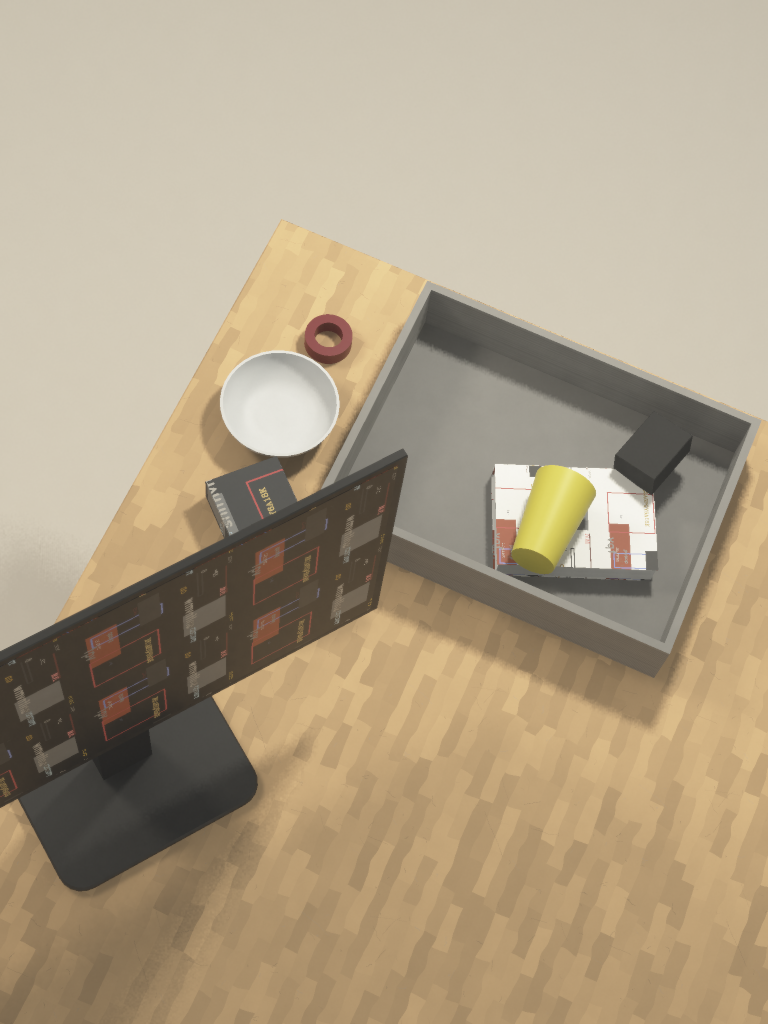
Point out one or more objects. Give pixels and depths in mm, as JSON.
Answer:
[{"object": "cup", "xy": [551, 517], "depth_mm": 1853}, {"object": "book", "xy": [598, 538], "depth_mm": 1918}]

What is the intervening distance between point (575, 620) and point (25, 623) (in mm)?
1151

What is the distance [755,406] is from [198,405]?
1.30 m

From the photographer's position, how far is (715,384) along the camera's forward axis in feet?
9.82

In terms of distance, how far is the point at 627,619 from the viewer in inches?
75.39

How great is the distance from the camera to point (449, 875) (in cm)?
178.8

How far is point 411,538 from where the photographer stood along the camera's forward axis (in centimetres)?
185.6

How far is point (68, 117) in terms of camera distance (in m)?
3.11

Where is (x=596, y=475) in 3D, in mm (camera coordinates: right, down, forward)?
(233, -40, 1950)

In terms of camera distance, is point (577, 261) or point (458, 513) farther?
point (577, 261)

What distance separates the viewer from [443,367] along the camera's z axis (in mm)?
2026

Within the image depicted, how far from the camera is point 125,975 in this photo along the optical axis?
172.3 cm

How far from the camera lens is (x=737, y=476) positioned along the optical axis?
1916 millimetres

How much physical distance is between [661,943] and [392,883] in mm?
275

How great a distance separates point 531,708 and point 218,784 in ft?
1.10

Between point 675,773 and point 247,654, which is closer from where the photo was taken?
point 247,654

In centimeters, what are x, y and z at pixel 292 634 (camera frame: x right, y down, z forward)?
(-8.7, 11.6, 168.7)

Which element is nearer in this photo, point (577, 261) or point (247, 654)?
point (247, 654)
